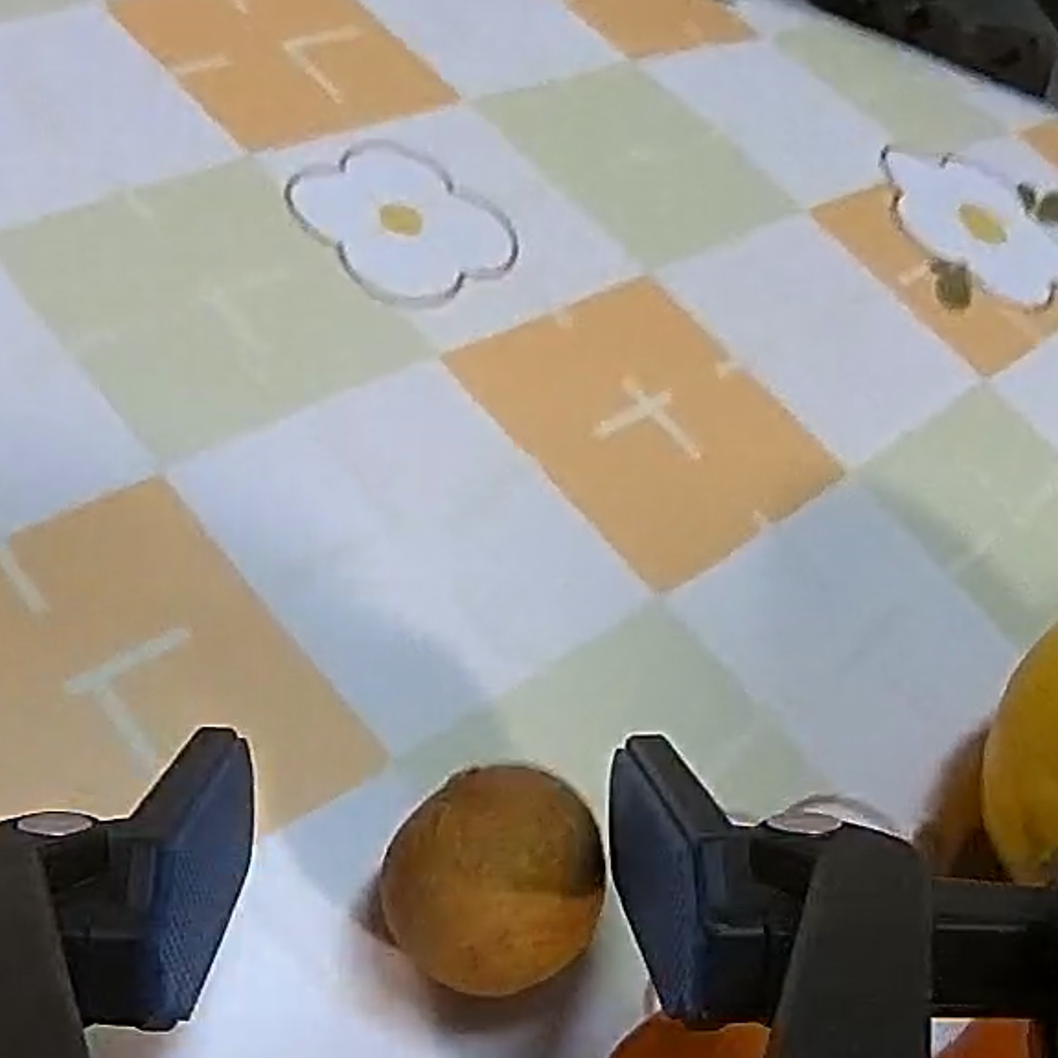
The distance from the camera to the small brown round fruit at (497, 862) comes out to 15.5 cm.
To grasp the small brown round fruit at (497, 862), the gripper must open about 2.8 cm.
